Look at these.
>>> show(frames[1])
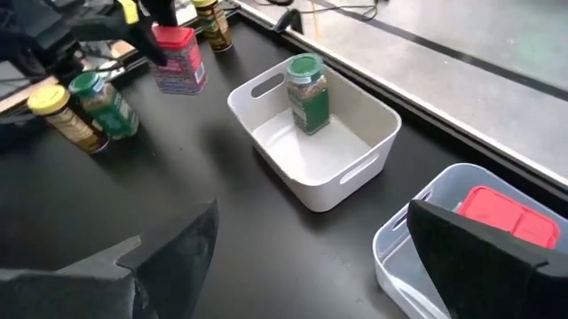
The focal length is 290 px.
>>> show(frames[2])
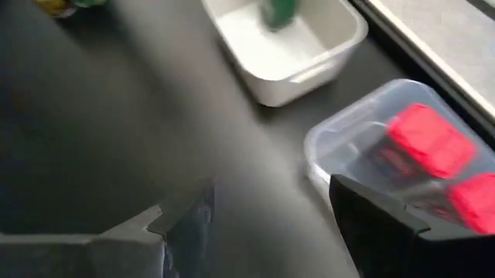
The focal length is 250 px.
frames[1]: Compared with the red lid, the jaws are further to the right in the image.
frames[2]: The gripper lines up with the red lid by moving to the right.
